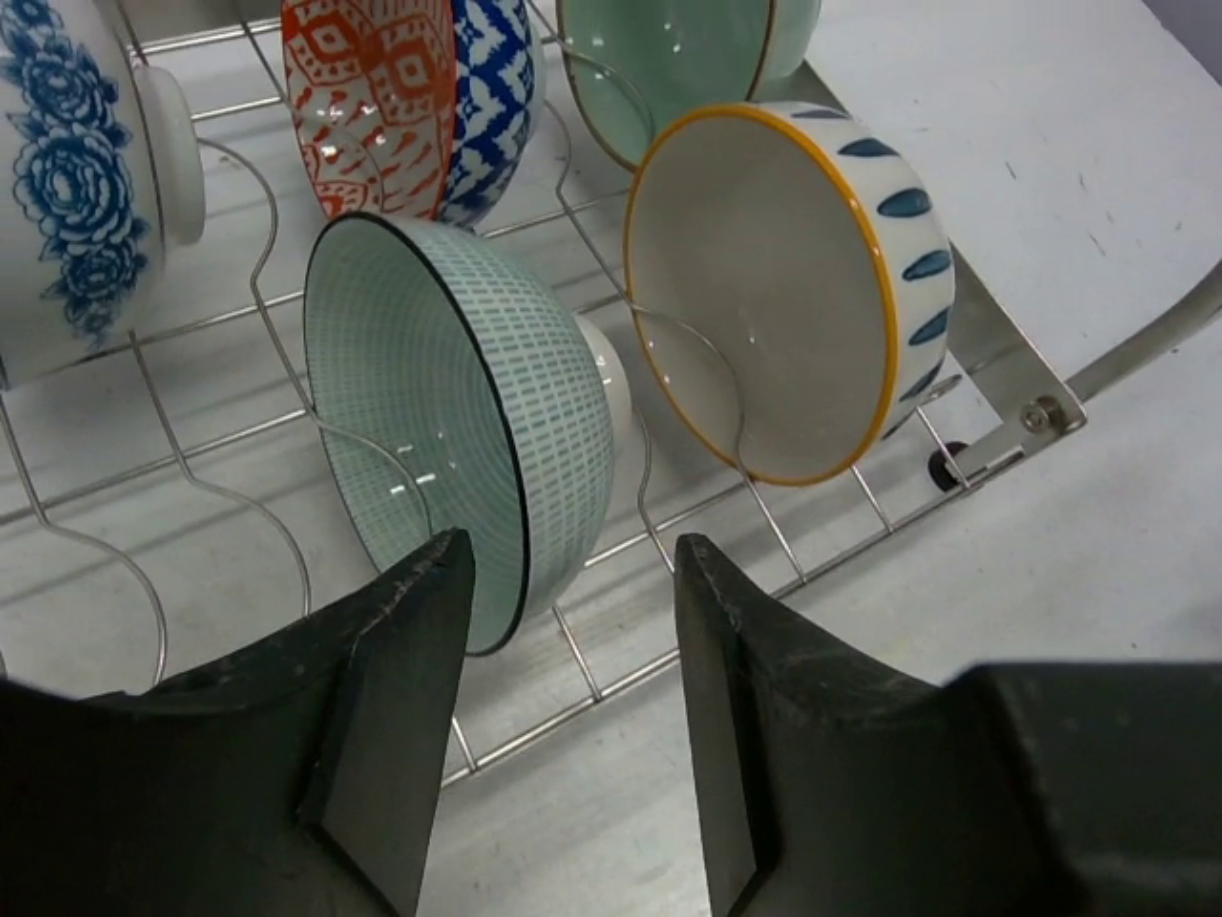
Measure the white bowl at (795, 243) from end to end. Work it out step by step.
Real size ≈ 9.9 cm
Edges: (691, 113), (899, 422)
Size in the image = √((899 − 691)² + (422 − 113)²) = 372 px
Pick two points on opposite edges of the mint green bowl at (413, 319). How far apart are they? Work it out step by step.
Real size ≈ 8.7 cm
Edges: (398, 218), (528, 609)
Size in the image = √((528 − 398)² + (609 − 218)²) = 412 px
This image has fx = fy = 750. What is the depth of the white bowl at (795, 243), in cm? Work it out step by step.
Depth = focal length × real size / size in the image = 750 × 9.9 / 372 = 20.0 cm
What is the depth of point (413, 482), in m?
0.222
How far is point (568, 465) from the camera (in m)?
0.154
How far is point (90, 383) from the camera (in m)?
0.265
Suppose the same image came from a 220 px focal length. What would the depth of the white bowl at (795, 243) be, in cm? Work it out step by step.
Depth = focal length × real size / size in the image = 220 × 9.9 / 372 = 5.9 cm
